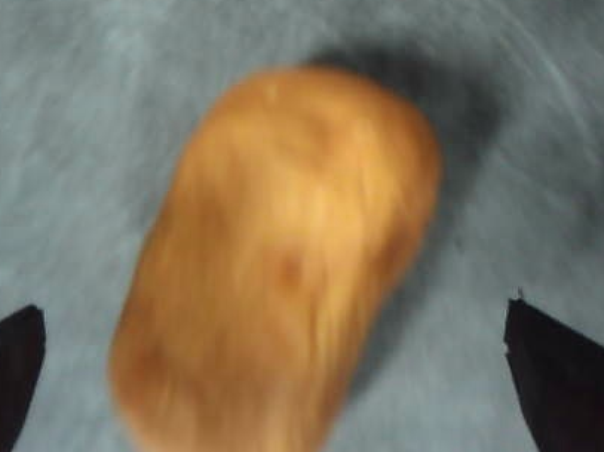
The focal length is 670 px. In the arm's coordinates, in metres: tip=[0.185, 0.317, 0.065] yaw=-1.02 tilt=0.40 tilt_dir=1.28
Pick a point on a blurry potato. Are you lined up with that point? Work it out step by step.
Blurry potato: pixel (278, 277)
Where the gripper would land: (280, 325)
Error right in the image ≈ 0.002 m
Error up in the image ≈ 0.011 m
Image right, in the arm's axes = (cos(yaw), sin(yaw)) = (cos(-1.02), sin(-1.02)) = (0.523, -0.852)
Image up, in the arm's axes = (-sin(yaw), cos(yaw)) = (0.852, 0.523)
Move = error right · image right + error up · image up = 0.002 · (0.523, -0.852) + 0.011 · (0.852, 0.523) = (0.010, 0.004) m
Target = tip + move = (0.185, 0.317) + (0.010, 0.004) = (0.195, 0.321) m
Distance to move = √(0.010² + 0.004²) = 0.011 m
Lined up (within 0.02 m)? 0.011 < 0.02, so yes
